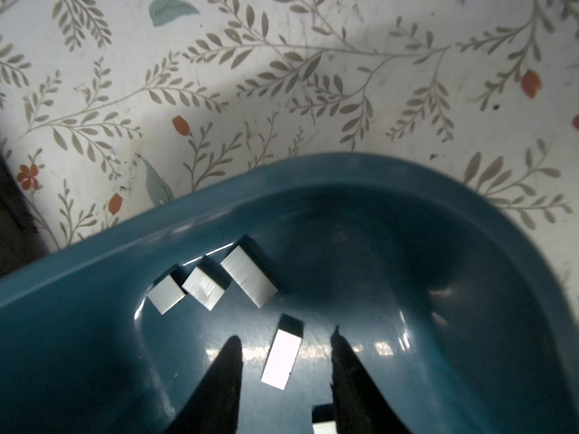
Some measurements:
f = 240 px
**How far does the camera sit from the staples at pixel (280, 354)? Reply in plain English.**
As far as I can tell, the staples at pixel (280, 354) are 4.6 in from the camera.

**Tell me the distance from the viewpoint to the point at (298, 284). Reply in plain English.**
In this image, the depth of the point at (298, 284) is roughly 4.5 in.

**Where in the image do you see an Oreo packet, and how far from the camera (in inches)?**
This image doesn't seem to have an Oreo packet in it.

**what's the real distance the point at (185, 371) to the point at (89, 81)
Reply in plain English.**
The Euclidean distance from the point at (185, 371) to the point at (89, 81) measures 5.5 in.

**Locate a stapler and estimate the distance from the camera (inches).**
I don't see the stapler anywhere in the frame.

